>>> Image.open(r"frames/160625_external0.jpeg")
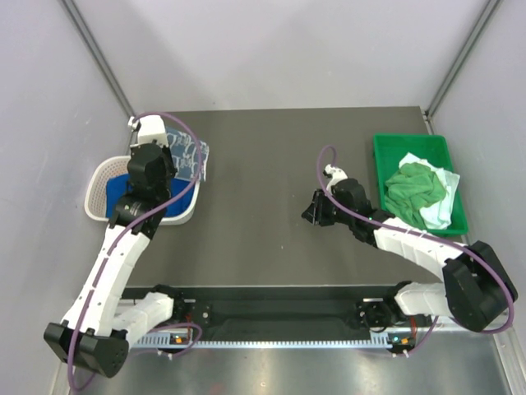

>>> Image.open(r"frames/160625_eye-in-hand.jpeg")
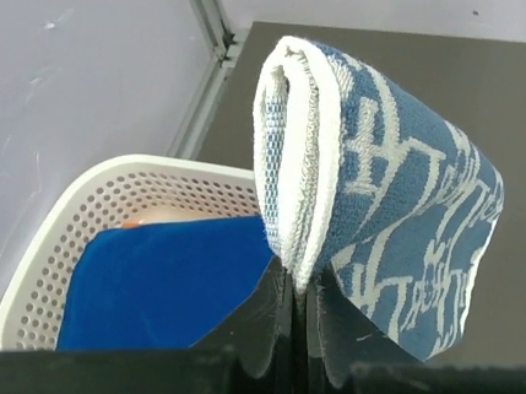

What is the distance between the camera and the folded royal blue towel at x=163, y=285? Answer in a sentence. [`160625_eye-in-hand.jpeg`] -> The folded royal blue towel at x=163, y=285 sits 40.8 centimeters from the camera.
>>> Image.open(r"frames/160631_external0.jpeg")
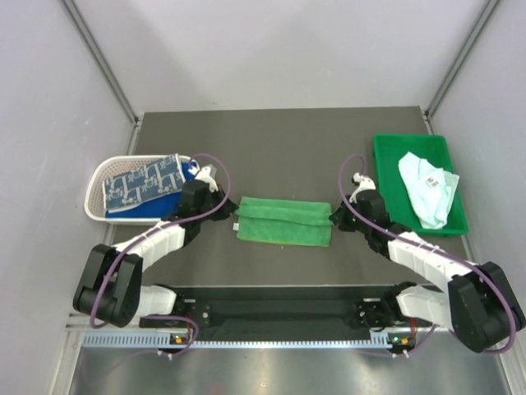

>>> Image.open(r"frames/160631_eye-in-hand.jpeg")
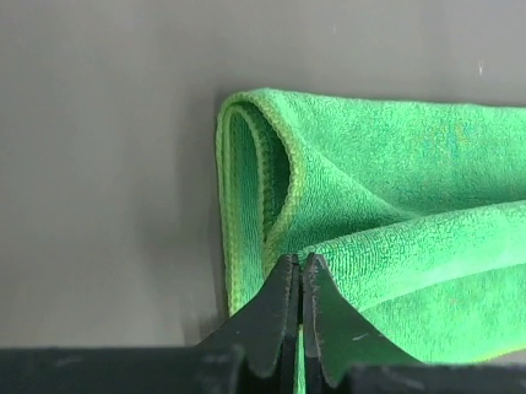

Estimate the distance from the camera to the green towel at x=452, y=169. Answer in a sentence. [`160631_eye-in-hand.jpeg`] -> The distance from the camera to the green towel at x=452, y=169 is 24.9 centimeters.
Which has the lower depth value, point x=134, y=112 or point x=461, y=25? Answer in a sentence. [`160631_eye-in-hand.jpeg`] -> Of point x=134, y=112 and point x=461, y=25, nearest the camera position is point x=134, y=112.
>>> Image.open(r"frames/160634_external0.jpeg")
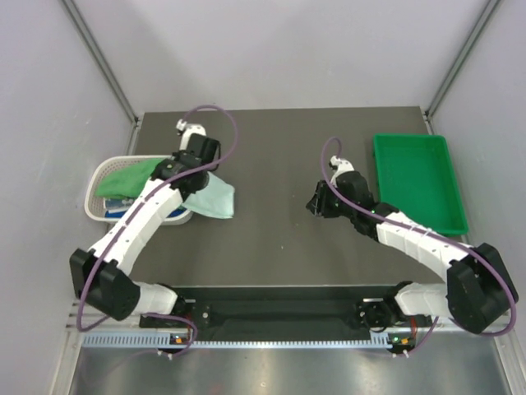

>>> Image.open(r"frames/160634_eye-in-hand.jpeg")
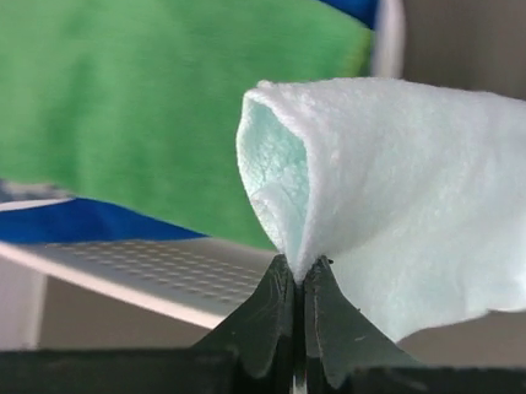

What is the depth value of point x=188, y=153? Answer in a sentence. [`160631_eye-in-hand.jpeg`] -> Point x=188, y=153 lies at roughly 19.6 centimeters from the camera.
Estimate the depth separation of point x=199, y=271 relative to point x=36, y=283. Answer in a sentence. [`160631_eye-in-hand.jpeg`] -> The camera's distance to point x=199, y=271 is greater than its distance to point x=36, y=283 by 2.7 centimeters.
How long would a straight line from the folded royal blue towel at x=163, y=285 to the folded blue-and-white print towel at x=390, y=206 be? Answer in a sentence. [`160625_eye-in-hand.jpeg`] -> distance from the folded royal blue towel at x=163, y=285 to the folded blue-and-white print towel at x=390, y=206 is roughly 30.5 centimeters
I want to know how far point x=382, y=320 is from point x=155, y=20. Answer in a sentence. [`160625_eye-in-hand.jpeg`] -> Point x=155, y=20 lies at a distance from point x=382, y=320 of about 50.8 centimeters.
